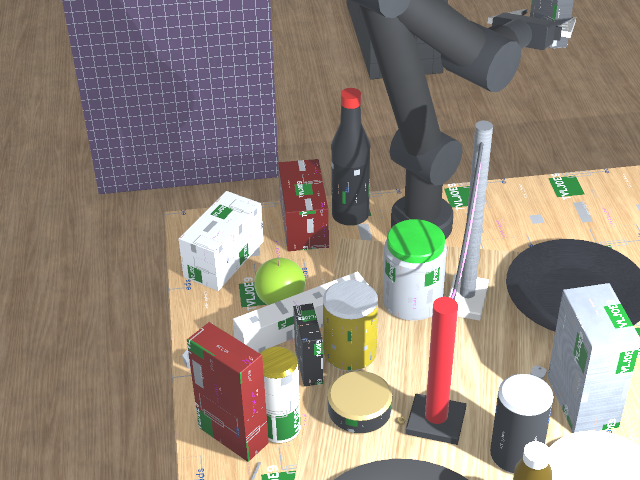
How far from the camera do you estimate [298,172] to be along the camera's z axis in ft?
5.71

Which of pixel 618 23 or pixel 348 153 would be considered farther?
pixel 618 23

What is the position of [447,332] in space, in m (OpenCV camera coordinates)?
(0.153, 0.111, 1.329)

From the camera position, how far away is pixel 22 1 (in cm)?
385.5

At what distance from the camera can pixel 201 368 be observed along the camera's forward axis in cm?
136.5

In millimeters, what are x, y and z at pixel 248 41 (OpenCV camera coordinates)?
(-180, -499, 2788)

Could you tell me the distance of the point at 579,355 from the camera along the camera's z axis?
1.38 metres

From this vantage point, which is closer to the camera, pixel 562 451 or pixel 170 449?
pixel 562 451

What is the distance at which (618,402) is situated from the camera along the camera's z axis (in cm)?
141.4

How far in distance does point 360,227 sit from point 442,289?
0.730 ft

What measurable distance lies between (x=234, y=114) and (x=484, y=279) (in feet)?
4.66

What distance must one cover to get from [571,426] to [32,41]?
270.2 cm

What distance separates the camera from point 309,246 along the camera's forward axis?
171.9cm

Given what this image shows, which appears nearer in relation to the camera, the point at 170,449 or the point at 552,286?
the point at 552,286

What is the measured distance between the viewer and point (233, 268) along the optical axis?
1.68 meters

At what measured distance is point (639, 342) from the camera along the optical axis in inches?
52.89

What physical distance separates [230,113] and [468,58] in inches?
59.59
